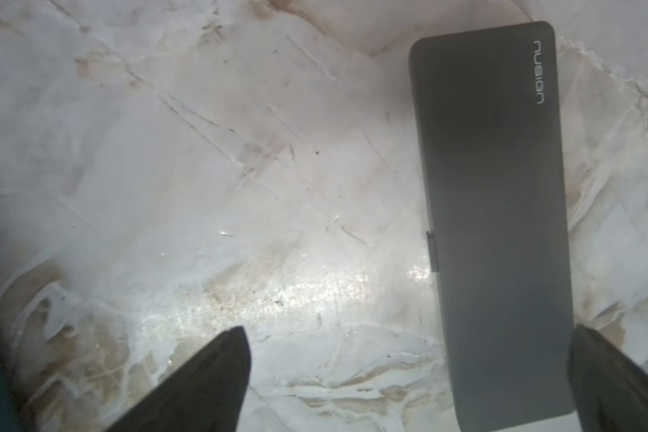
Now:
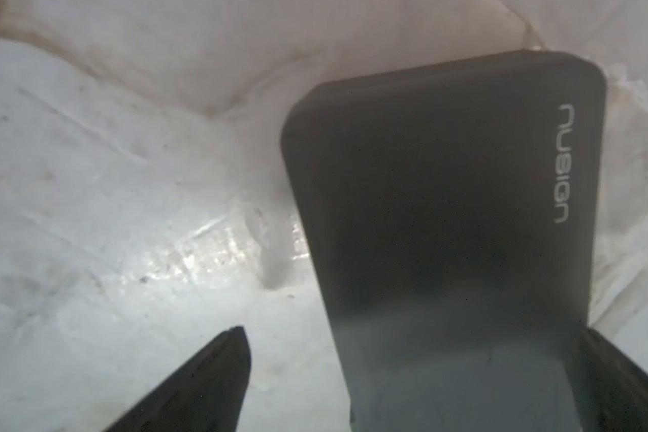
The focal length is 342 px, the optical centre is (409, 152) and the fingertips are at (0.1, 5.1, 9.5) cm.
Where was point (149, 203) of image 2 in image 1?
[332, 103]
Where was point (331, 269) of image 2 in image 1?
[426, 123]
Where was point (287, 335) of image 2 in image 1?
[390, 203]
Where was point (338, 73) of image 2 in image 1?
[435, 33]
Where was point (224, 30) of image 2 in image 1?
[385, 14]
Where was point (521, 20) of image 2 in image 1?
[527, 16]
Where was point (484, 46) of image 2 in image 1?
[505, 23]
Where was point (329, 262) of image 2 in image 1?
[425, 119]
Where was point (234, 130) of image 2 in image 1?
[382, 65]
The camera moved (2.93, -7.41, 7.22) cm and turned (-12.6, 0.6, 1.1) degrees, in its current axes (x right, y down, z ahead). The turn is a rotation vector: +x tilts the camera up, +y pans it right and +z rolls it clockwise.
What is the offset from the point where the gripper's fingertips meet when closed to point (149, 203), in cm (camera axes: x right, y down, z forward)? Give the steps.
Same point in image 1: (332, 103)
Lens distortion: small
Corrected for the turn = (332, 103) rotated by (12.6, -0.6, -1.1) degrees = (322, 24)
Disparity in y = 24 - 203 = -179 px
Pixels from centre = 24 - 152 = -128 px
Depth = (focal length · move down - pixels from centre · move ahead) / disparity = (342 · (-7.41) - (-128) · 7.22) / (-179) = (-2534.22 - (-924.16)) / (-179) = -1610.06 / (-179) = 9.0 cm
Right of the camera = (x - centre x) · depth / focal length = (149 - 409) · 9.0 / 342 = -6.8 cm
Down from the camera = (y - centre y) · depth / focal length = (203 - 152) · 9.0 / 342 = 1.3 cm
From the fingertips = (right, down, depth) - fingertips = (-6.8, 1.3, 9.0) - (0.1, 5.1, 9.5) = (-6.9, -3.8, -0.5) cm
Between the fingers? no
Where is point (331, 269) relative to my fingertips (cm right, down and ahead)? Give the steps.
Same point in image 1: (426, 123)
Lens distortion: small
Corrected for the turn = (426, 123) rotated by (12.6, -0.6, -1.1) degrees = (422, 44)
Disparity in y = 44 - 269 = -225 px
Pixels from centre = 44 - 152 = -108 px
Depth = (focal length · move down - pixels from centre · move ahead) / disparity = (342 · (-7.41) - (-108) · 7.22) / (-225) = (-2534.22 - (-779.76)) / (-225) = -1754.46 / (-225) = 7.8 cm
Right of the camera ≈ -1.8 cm
Down from the camera ≈ 2.5 cm
From the fingertips = (right, down, depth) - fingertips = (-1.8, 2.5, 7.8) - (0.1, 5.1, 9.5) = (-1.9, -2.6, -1.7) cm
Between the fingers? no
